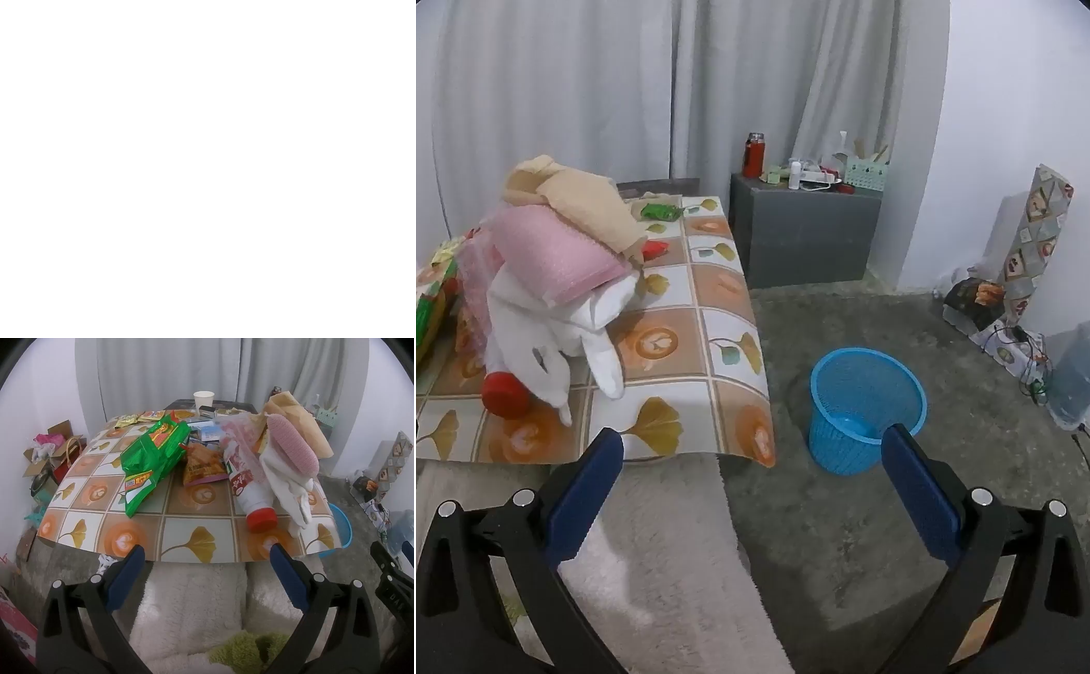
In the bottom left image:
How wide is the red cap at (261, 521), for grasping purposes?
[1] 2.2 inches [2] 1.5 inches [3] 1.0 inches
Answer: [2] 1.5 inches
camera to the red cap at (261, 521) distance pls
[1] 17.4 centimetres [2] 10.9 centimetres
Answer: [1] 17.4 centimetres
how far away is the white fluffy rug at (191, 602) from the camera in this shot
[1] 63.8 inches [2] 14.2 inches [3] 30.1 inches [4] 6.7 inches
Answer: [4] 6.7 inches
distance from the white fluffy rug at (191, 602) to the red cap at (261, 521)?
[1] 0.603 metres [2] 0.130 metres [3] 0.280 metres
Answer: [2] 0.130 metres
